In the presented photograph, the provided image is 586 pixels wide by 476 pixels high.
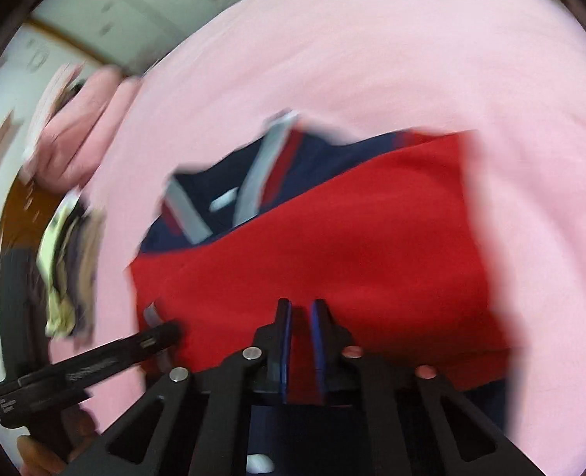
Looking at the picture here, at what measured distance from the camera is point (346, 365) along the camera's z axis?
0.239ft

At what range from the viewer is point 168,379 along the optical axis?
6.3 cm

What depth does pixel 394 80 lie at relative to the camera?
181mm

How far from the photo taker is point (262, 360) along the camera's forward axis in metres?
0.08

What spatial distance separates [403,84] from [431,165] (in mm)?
119

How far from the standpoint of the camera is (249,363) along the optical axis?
0.243ft

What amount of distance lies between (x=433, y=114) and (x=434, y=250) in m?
0.13

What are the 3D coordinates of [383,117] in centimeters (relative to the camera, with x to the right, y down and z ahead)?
(7.8, -10.5, 17.7)

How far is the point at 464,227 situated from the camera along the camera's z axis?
108 mm

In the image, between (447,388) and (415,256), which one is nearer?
(447,388)

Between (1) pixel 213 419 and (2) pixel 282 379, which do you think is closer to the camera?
(1) pixel 213 419

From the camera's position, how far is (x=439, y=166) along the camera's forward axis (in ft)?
0.39

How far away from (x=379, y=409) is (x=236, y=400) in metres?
0.04

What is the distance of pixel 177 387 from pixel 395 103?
243mm

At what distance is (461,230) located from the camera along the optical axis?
10.8 centimetres

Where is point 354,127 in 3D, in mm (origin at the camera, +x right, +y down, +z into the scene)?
(54, -97, 188)

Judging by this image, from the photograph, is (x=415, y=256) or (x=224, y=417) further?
(x=415, y=256)

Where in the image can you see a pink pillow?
(76, 129)
